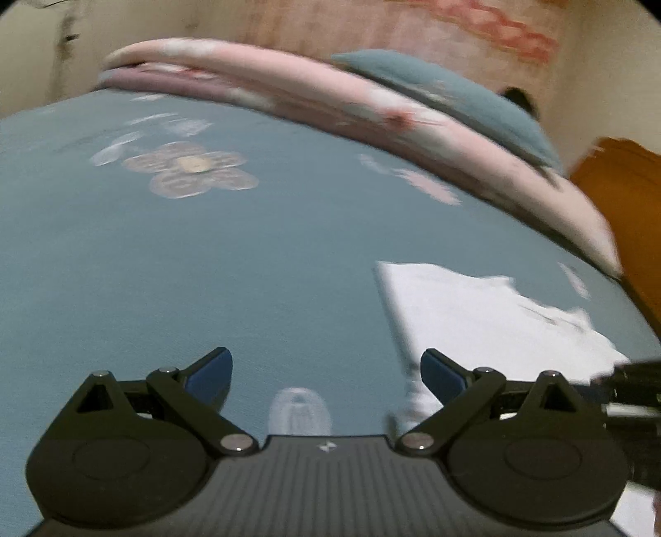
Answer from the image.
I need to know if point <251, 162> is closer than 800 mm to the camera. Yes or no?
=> Yes.
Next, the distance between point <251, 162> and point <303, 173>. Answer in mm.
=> Estimated: 80 mm.
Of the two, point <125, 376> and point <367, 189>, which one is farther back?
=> Point <367, 189> sits farther back.
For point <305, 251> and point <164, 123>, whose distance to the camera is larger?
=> Point <164, 123>, it's more distant.
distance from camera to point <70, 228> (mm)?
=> Around 201 mm.
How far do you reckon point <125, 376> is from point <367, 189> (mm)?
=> That's roughly 424 mm.
